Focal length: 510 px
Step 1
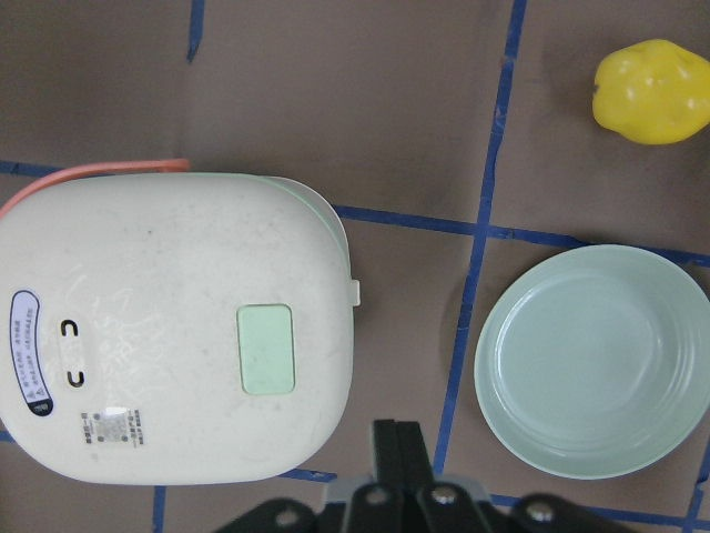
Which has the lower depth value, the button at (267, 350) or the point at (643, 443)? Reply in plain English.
The closer one is the button at (267, 350).
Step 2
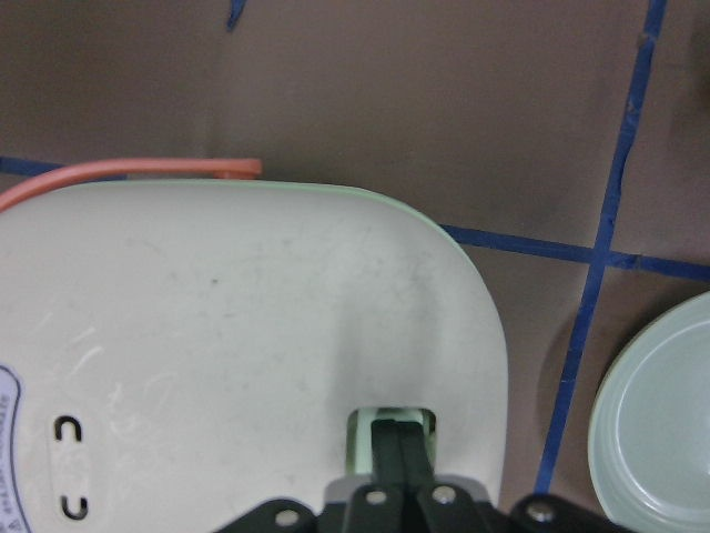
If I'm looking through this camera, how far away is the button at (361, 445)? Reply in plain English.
14.8 centimeters.
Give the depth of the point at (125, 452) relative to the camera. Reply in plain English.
14.7 centimeters, roughly.
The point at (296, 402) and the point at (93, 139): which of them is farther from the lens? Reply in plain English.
The point at (93, 139) is the more distant one.
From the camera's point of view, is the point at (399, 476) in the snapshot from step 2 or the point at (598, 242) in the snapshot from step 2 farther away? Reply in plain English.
The point at (598, 242) in the snapshot from step 2 is the farther one.
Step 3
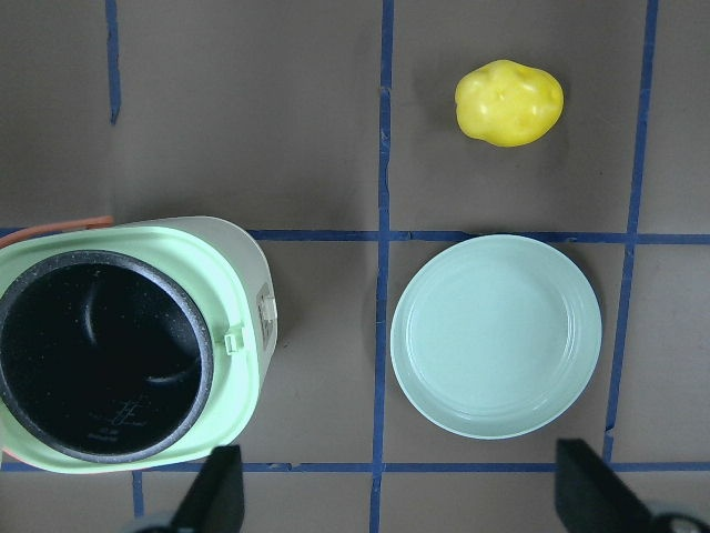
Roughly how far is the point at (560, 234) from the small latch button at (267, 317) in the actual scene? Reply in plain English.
roughly 29.1 centimeters
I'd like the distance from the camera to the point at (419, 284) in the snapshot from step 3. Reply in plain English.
Looks like 48.1 centimeters.
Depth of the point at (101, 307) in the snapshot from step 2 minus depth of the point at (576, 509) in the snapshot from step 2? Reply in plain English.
by 3.5 centimeters
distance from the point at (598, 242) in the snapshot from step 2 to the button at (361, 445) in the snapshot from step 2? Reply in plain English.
It comes to 24.4 centimeters.
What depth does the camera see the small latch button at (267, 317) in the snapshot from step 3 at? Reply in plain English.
Approximately 39.1 centimeters.
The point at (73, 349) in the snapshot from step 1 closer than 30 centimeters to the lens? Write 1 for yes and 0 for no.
1
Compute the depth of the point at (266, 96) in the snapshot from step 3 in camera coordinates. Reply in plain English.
Approximately 46.7 centimeters.
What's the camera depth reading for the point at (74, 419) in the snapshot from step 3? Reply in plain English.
It's 36.7 centimeters away.
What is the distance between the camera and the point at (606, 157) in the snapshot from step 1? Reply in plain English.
41.1 centimeters from the camera.
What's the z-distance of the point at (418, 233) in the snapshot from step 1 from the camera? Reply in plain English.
Estimated at 42.5 centimeters.
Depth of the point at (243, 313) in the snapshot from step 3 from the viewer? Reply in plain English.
33.0 centimeters, roughly.
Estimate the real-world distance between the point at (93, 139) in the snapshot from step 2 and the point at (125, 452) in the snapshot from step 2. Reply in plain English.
Approximately 23.4 centimeters.
